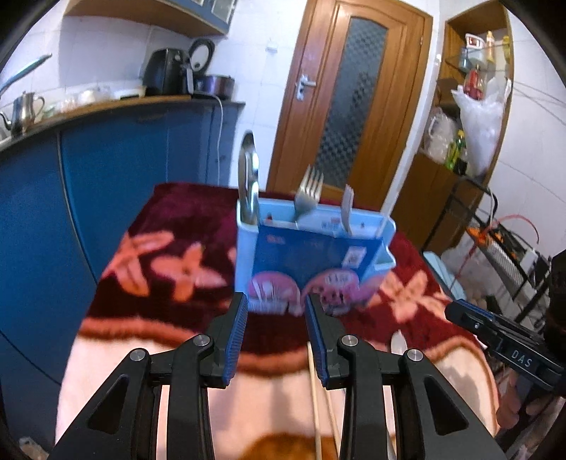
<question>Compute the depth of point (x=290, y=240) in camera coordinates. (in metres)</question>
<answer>Somewhere near 0.185 m.</answer>
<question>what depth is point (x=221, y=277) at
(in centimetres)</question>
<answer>Roughly 27.8 cm.</answer>
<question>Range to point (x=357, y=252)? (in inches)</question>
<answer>Maybe 7.9 in.</answer>
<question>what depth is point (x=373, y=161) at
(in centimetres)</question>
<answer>Around 131.5 cm.</answer>
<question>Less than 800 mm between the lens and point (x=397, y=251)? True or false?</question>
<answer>true</answer>
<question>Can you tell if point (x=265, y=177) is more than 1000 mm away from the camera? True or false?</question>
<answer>true</answer>
